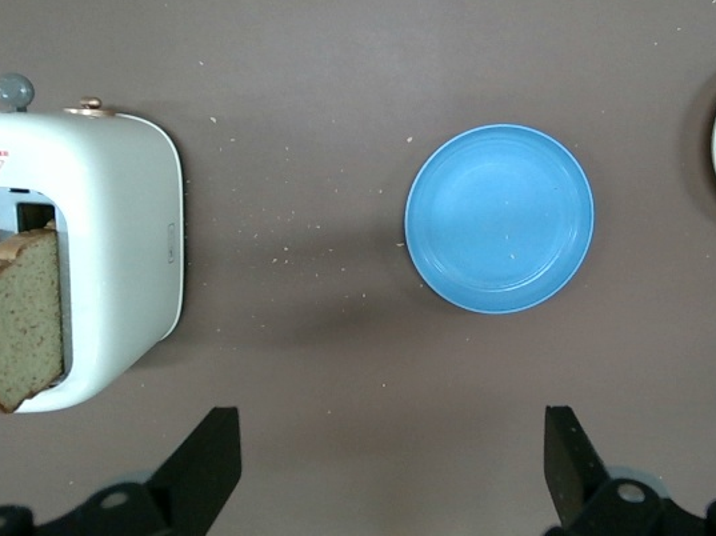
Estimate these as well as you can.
<question>Is the claim 'the white toaster is not on the right side of the photo' correct?</question>
<answer>Yes</answer>
<question>Is there more horizontal room between the white toaster and the right edge of the photo than between it and the left edge?</question>
<answer>Yes</answer>
